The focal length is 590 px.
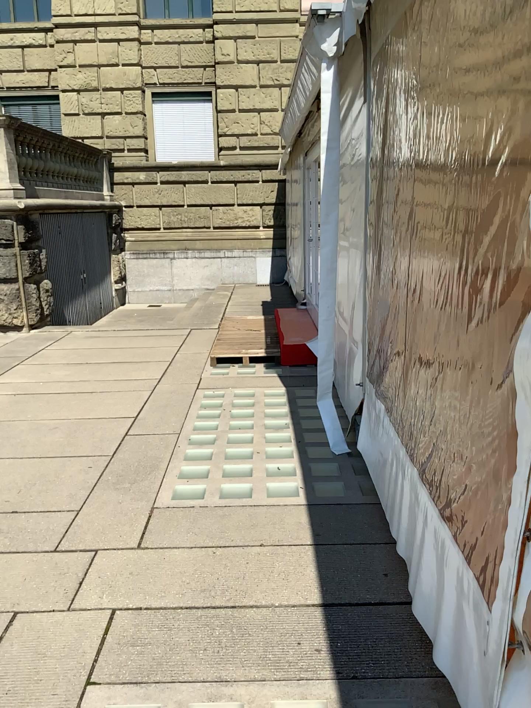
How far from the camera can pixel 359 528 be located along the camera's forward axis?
2979 mm

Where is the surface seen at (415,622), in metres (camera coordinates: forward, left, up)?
(2.28, -0.58, -1.07)

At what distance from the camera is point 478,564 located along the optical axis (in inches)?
80.0

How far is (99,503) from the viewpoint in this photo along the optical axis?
10.8 feet

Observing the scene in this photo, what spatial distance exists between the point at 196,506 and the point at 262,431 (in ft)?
4.02

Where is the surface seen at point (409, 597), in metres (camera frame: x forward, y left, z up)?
(2.42, -0.60, -1.03)

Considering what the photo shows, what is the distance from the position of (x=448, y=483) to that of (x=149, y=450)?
246 cm

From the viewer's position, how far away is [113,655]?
2129 mm

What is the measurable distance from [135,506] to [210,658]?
4.20ft

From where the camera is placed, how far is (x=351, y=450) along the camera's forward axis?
394 cm

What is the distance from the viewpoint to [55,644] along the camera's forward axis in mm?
2197

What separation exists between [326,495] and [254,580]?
917mm

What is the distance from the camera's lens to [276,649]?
2146mm

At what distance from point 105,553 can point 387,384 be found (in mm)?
1648

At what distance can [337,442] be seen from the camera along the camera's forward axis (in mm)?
4082

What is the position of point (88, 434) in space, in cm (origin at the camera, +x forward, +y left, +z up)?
(434, 130, -65)

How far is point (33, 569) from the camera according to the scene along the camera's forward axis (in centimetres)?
269

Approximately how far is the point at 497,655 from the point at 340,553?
54.7 inches
